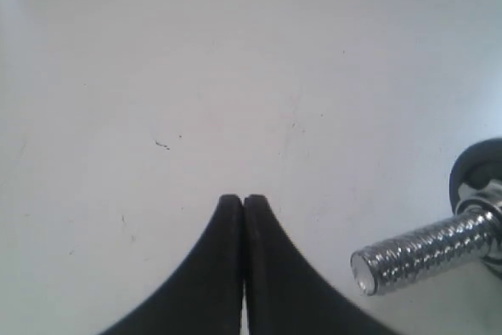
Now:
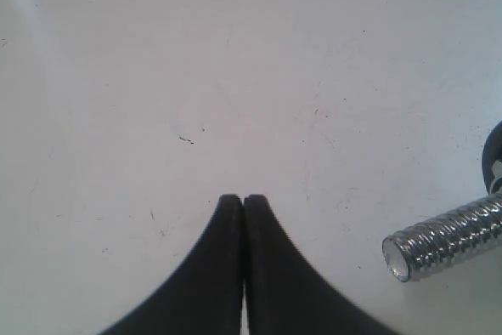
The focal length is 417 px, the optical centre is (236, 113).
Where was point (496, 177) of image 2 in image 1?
[462, 199]
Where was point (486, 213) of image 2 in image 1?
[451, 233]
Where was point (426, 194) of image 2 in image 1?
[395, 211]
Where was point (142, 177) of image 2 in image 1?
[115, 180]
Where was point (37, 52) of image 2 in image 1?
[15, 46]
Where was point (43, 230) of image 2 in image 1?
[9, 229]
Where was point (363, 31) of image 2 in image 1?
[343, 49]
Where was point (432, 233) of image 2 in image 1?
[399, 249]
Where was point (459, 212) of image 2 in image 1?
[425, 230]
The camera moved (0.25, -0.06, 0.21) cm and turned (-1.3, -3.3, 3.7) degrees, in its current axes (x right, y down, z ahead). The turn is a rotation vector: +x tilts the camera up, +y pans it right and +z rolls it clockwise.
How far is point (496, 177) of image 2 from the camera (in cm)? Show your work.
Match in image 1: (462, 199)
Lens distortion: small
With the camera's turn undone = (462, 199) rotated by (1.3, 3.3, -3.7) degrees = (498, 176)
Parallax in x = 498 − 496 = 2 px, too small to triangulate
Depth by eye ≈ 23.6 cm
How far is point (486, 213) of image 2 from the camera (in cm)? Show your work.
Match in image 1: (451, 233)
Lens distortion: small
With the camera's turn undone = (451, 233) rotated by (1.3, 3.3, -3.7) degrees = (488, 211)
Parallax in x = 488 − 486 = 2 px, too small to triangulate
Depth by eye ≈ 20.2 cm
